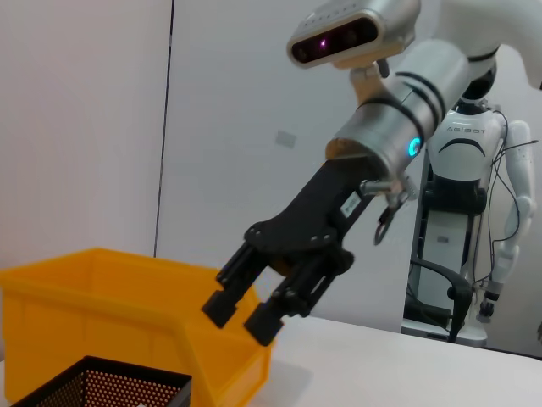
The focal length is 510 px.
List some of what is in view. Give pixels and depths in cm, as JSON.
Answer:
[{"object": "pen holder", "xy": [102, 386], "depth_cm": 32.2}, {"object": "trash can", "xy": [111, 289], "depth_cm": 54.7}]

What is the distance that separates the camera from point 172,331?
38.3 centimetres

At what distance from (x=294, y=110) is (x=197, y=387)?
48.8 centimetres

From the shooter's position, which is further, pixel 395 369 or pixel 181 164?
pixel 181 164

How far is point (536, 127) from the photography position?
2.48 m

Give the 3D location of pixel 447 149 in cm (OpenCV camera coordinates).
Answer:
(77.5, -23.8, 221.0)

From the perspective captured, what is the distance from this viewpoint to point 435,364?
0.64 meters

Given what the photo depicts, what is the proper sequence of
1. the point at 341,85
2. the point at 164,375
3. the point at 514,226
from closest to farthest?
1. the point at 164,375
2. the point at 341,85
3. the point at 514,226

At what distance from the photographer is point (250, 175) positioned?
80.1 cm

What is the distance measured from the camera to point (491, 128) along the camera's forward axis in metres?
2.17

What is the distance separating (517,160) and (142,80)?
184.8cm

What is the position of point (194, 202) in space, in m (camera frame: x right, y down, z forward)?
(-0.114, -0.005, 0.829)

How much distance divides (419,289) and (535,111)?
1.01m

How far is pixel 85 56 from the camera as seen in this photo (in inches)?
24.73

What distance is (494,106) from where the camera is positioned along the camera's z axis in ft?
7.94

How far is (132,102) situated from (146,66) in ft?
0.21

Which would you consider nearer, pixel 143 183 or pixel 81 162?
pixel 81 162

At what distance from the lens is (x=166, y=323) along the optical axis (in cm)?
38.3
